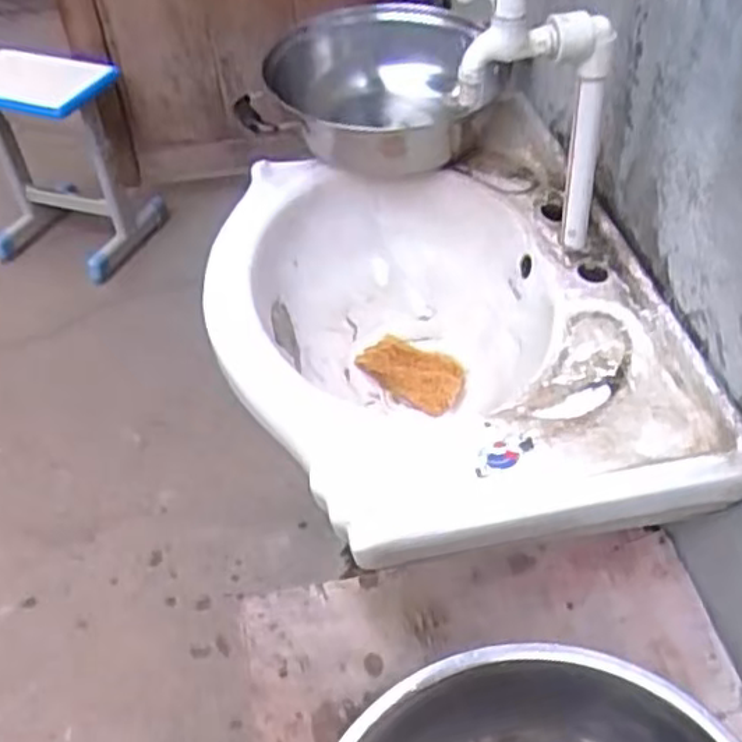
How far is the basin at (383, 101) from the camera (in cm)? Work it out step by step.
Endpoints: (261, 76), (507, 76)
Actual size ≈ 28.1 cm
Size in the image = 507 - 261 = 246 px
Focal length ≈ 820 px
Depth = focal length × actual size / size in the image = 820 × 28.1 / 246 = 93.7 cm
